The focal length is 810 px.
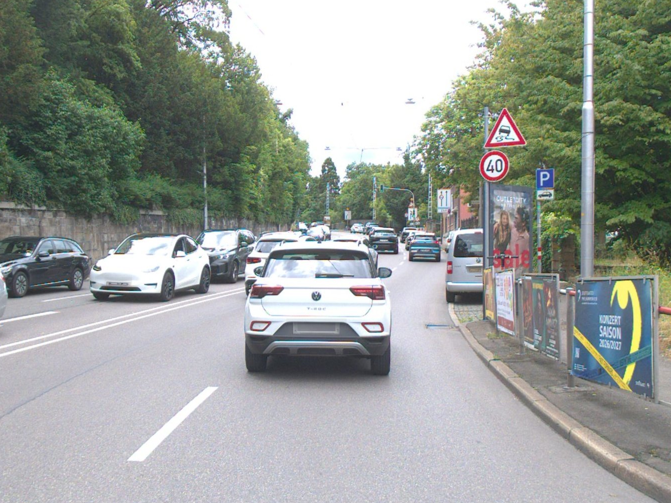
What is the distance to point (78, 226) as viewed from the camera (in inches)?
1175

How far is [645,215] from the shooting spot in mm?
19289

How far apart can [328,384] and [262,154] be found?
52969 millimetres

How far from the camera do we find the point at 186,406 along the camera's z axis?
25.4 feet

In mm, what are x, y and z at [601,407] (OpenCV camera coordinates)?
(2406, 1352, 7439)

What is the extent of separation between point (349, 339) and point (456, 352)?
3.62 m

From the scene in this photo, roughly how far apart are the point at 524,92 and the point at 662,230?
4951 millimetres

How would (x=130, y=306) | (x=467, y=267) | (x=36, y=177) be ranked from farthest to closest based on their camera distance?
1. (x=36, y=177)
2. (x=467, y=267)
3. (x=130, y=306)

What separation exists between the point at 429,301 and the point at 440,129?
2965cm

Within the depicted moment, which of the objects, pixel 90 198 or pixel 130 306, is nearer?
pixel 130 306

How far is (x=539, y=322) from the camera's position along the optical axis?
9.93m

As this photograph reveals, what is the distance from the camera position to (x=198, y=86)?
40838 mm

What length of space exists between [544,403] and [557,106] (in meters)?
16.0

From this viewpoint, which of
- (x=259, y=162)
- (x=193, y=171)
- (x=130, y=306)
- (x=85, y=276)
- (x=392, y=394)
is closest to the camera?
(x=392, y=394)

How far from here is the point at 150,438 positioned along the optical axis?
6.51m

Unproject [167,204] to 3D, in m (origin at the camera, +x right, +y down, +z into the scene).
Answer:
(-8.10, -2.15, 38.70)

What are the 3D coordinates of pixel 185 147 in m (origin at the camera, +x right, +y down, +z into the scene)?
(-8.13, -5.37, 43.45)

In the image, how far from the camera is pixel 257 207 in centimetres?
5880

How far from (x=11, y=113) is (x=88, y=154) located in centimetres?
313

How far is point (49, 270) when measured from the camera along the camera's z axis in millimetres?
21225

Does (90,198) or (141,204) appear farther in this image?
(141,204)

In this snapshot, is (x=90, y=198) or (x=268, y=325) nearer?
(x=268, y=325)

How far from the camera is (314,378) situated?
9.53m
